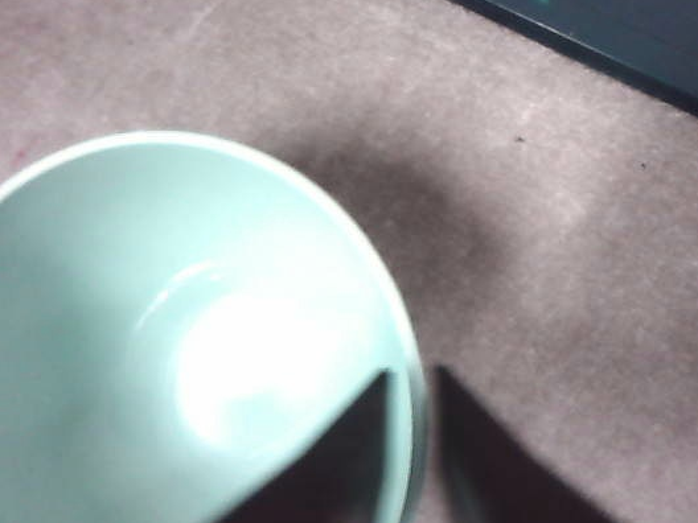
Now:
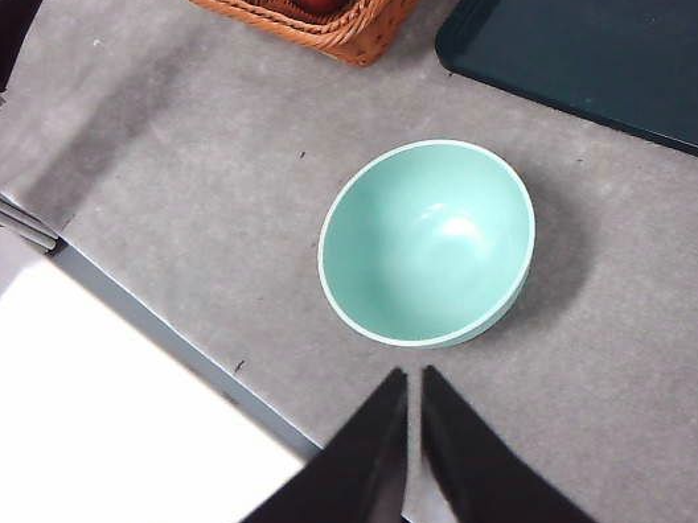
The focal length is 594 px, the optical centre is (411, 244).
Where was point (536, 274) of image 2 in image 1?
[427, 396]
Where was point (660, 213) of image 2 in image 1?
[683, 277]
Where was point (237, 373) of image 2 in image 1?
out of view
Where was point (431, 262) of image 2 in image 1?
[212, 361]
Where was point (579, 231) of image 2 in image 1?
[517, 307]
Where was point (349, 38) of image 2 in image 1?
out of view
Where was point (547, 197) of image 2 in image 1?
[453, 223]
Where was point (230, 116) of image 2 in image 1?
out of view
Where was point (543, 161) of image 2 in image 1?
[445, 137]
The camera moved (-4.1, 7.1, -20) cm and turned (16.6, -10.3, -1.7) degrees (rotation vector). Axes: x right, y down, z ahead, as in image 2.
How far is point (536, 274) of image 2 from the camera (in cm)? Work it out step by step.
In image 1: (427, 396)
Lens distortion: small
Corrected for the turn = (427, 396) rotated by (-16.6, 10.3, 1.7) degrees = (538, 609)
Disparity in y = 609 - 274 = 335 px
Pixels from centre = 609 - 244 = 365 px
Depth = (focal length · move down - pixels from centre · move ahead) / disparity = (594 · 7.1 - 365 · (-20)) / 335 = (4217.4 - (-7300)) / 335 = 11517.4 / 335 = 34.4 cm
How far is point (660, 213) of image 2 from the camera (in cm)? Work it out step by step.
In image 1: (683, 277)
Lens distortion: small
Corrected for the turn = (683, 277) rotated by (-16.6, 10.3, 1.7) degrees = (847, 484)
Disparity in y = 484 - 213 = 271 px
Pixels from centre = 484 - 244 = 240 px
Depth = (focal length · move down - pixels from centre · move ahead) / disparity = (594 · 7.1 - 240 · (-20)) / 271 = (4217.4 - (-4800)) / 271 = 9017.4 / 271 = 33.3 cm
